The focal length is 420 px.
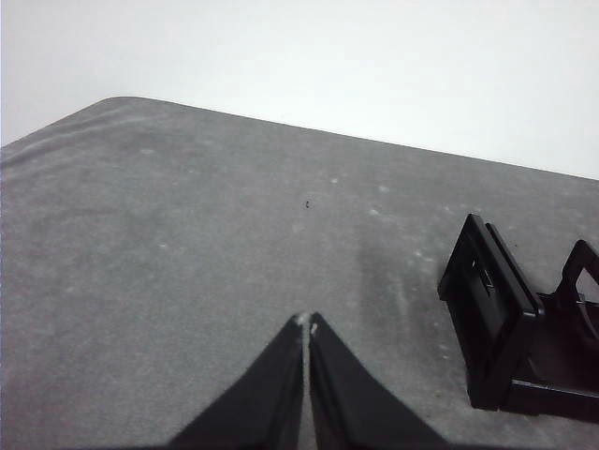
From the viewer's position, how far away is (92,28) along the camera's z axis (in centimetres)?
66.1

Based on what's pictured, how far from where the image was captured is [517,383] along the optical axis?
263 millimetres

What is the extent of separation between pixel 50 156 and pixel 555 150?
71.6 centimetres

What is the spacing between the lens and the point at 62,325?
276 millimetres

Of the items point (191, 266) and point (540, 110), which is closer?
point (191, 266)

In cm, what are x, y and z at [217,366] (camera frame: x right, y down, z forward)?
(-5.6, 8.8, 26.7)

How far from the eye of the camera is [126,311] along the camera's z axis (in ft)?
0.97

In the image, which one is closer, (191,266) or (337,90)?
(191,266)

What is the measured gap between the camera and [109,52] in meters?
0.68

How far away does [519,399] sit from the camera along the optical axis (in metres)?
0.27

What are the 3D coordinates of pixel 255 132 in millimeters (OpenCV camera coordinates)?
(-80, -144, 661)

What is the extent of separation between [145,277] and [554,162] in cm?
65.5

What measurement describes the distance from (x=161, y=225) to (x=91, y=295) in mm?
106

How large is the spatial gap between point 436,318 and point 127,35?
619mm

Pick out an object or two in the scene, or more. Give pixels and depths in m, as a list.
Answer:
- rack (510, 329): 0.244 m

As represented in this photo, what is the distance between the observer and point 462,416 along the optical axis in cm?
26.3

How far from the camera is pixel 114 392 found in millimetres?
240

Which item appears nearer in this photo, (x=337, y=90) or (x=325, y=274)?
(x=325, y=274)
